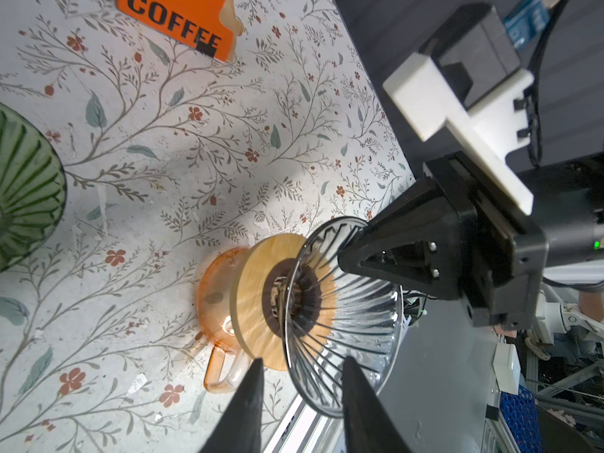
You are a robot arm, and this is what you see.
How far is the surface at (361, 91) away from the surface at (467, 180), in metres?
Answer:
roughly 0.434 metres
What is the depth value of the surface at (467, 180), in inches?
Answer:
roughly 6.1 inches
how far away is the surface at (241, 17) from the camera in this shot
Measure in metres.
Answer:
roughly 0.354 metres
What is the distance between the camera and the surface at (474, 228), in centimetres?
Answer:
roughly 13.9 centimetres
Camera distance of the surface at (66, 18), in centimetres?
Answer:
roughly 22.6 centimetres
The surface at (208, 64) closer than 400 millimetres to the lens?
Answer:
yes
